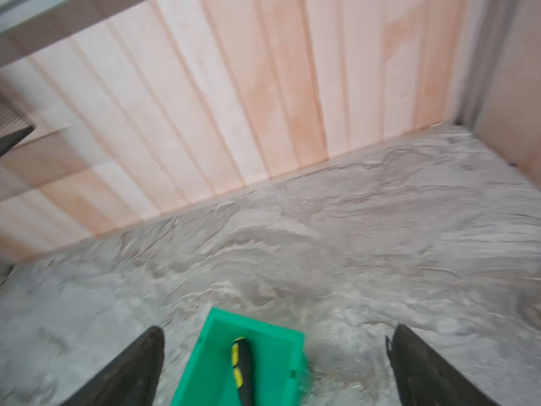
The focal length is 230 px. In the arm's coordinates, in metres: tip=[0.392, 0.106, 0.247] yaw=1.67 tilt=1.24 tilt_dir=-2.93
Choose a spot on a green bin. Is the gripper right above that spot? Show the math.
Green bin: at (207, 395)
Going straight down, the gripper lands at: (342, 401)
Offset right in the picture ≈ -0.151 m
Offset up in the picture ≈ 0.008 m
Picture right, in the arm's axes = (cos(yaw), sin(yaw)) = (cos(1.67), sin(1.67)) = (-0.099, 0.995)
Picture up, in the arm's axes = (-sin(yaw), cos(yaw)) = (-0.995, -0.099)
Move = offset right × picture right + offset up × picture up = -0.151 × (-0.099, 0.995) + 0.008 × (-0.995, -0.099) = (0.007, -0.151) m
Goal = tip + move = (0.392, 0.106) + (0.007, -0.151) = (0.399, -0.045) m
Length of the move = √(0.007² + (-0.151)²) = 0.151 m
Lined up (within 0.02 m)? 0.151 ≥ 0.02, so no
